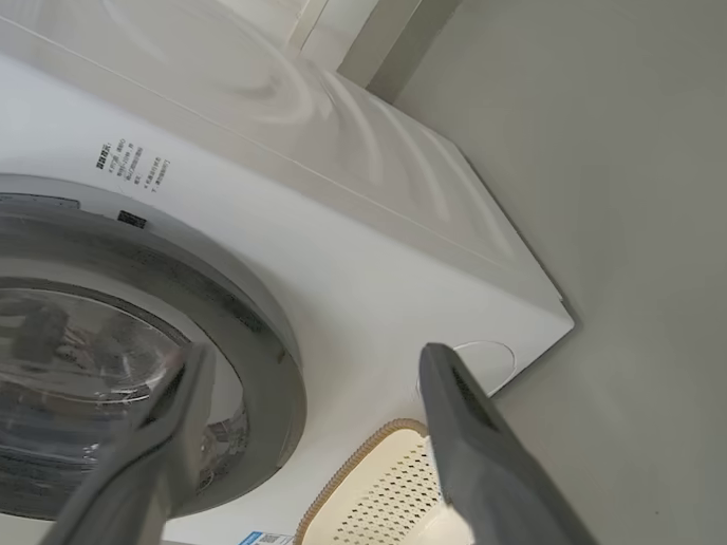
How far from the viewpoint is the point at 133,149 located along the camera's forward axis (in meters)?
0.347

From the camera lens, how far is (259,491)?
0.679 metres

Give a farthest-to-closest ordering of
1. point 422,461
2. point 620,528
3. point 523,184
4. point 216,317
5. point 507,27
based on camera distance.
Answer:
point 507,27 > point 523,184 > point 422,461 > point 620,528 > point 216,317

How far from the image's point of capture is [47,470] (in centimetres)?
55.4

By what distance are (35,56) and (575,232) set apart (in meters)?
0.569

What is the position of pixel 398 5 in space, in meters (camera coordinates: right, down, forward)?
(0.073, -0.561, 1.098)

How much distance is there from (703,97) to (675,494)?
1.265 ft

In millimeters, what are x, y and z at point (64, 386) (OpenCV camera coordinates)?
(-309, 119, 501)

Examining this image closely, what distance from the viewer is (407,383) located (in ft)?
1.919

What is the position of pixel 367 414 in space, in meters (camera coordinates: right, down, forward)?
(0.003, 0.167, 0.610)

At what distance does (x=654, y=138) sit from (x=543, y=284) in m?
0.199

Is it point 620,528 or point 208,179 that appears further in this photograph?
point 620,528

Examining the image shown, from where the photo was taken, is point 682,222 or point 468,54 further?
point 468,54

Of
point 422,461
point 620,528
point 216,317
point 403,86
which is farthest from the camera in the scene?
point 403,86

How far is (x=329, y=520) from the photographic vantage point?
64.3cm

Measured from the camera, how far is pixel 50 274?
1.193 ft

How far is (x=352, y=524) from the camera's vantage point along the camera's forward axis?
65.3cm

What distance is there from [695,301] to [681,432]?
0.384 feet

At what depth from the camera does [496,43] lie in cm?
89.9

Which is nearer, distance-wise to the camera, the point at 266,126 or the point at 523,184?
the point at 266,126

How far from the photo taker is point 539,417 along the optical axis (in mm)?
591

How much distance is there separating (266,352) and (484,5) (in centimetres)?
83.4

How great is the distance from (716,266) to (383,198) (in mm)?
301
